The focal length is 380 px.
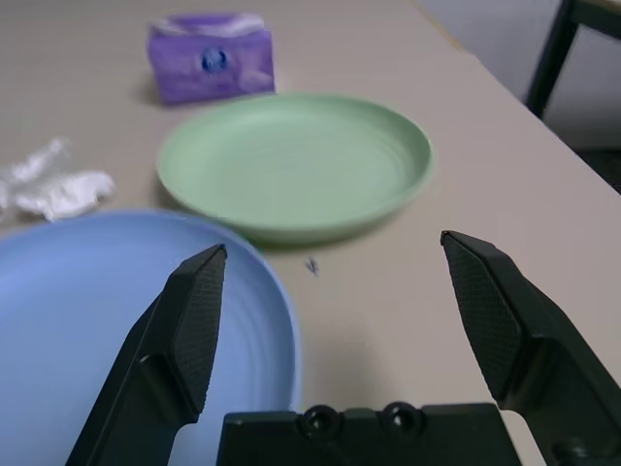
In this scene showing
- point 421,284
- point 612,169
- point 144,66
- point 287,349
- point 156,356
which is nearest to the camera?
point 156,356

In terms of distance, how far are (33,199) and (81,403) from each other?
0.160 meters

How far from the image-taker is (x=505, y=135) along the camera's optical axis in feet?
1.166

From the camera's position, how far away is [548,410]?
0.251 feet

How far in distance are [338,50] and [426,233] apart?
1.239 ft

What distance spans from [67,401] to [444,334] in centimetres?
17.3

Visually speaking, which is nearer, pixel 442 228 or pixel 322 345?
pixel 322 345

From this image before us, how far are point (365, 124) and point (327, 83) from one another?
13.4cm

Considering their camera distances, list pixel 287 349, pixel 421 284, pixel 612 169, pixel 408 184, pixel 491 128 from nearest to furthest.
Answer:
pixel 287 349 → pixel 421 284 → pixel 408 184 → pixel 491 128 → pixel 612 169

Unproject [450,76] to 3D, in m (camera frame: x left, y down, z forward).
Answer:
(-0.179, -0.192, 0.468)

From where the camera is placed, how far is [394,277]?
0.218 meters

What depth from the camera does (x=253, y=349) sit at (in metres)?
0.178

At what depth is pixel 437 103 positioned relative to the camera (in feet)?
1.334

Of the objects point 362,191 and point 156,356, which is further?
point 362,191

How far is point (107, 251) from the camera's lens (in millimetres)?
219

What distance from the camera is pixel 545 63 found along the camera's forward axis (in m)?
1.267

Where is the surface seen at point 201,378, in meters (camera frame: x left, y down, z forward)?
(0.027, 0.037, 0.097)

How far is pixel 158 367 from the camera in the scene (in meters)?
0.081

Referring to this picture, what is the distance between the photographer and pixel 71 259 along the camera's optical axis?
0.214 meters

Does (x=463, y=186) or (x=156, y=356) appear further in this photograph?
(x=463, y=186)

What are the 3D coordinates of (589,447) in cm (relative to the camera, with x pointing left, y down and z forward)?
(-4.9, 3.7, 6.5)

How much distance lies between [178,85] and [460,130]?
0.283 meters

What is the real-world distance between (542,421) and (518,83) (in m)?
1.483
